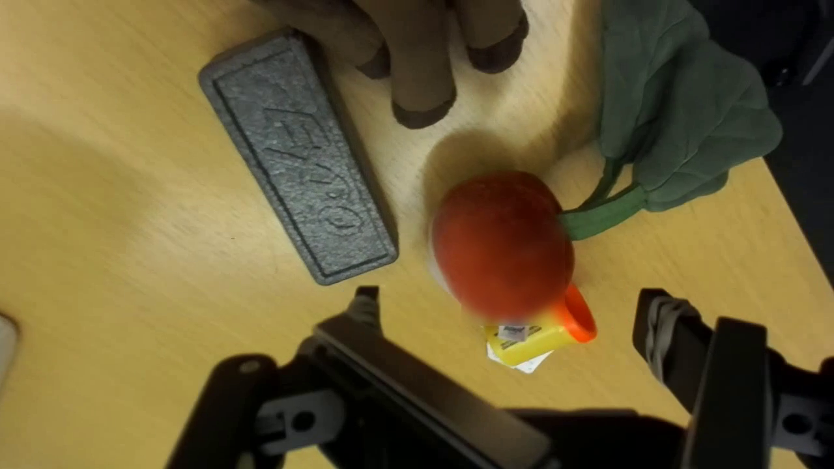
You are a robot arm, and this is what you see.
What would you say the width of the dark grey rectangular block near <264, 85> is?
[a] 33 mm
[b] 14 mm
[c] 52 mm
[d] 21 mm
c
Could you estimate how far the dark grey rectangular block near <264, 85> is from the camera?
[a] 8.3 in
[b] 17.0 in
a
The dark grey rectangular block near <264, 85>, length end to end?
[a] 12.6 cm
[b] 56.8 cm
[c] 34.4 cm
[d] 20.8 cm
a
